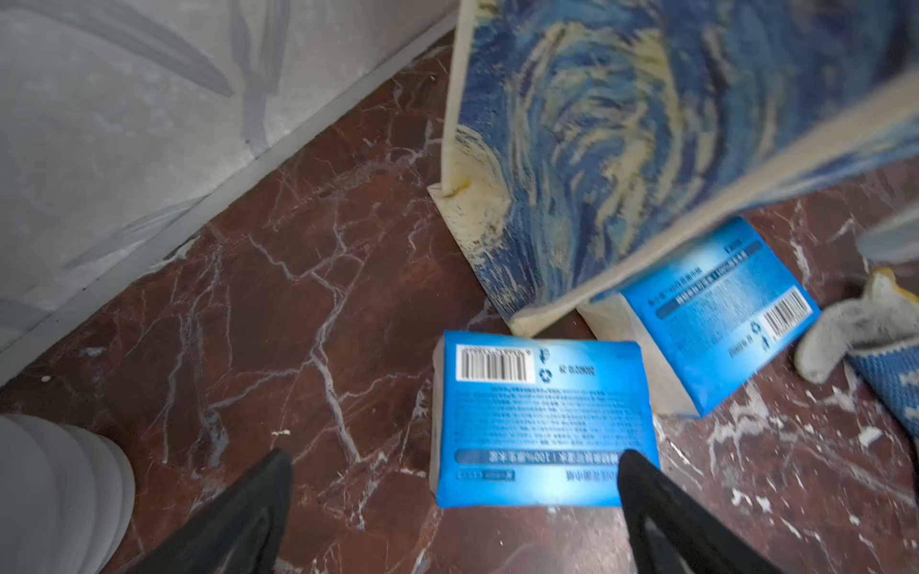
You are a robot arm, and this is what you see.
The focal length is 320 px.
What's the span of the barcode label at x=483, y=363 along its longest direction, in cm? Estimated 4.6 cm.
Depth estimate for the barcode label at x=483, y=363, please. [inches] About 7.5 in from the camera.
